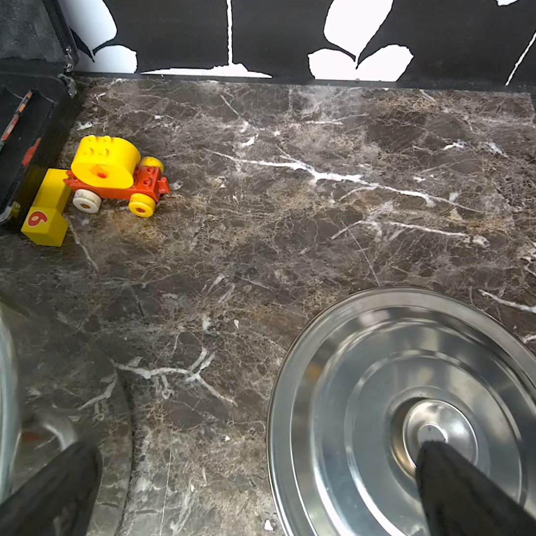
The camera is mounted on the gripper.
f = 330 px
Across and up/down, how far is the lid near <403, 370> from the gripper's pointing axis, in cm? The gripper should go 13.0 cm to the right and 11.7 cm down.
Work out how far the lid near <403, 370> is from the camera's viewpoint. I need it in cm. Close to 28.9 cm.
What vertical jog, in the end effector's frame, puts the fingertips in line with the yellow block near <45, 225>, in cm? The gripper should go 2.9 cm down.
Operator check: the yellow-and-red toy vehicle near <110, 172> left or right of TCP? Looks like left.
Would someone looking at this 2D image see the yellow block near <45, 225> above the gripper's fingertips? Yes.
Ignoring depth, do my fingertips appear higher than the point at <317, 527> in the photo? Yes.
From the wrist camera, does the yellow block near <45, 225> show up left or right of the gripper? Left.
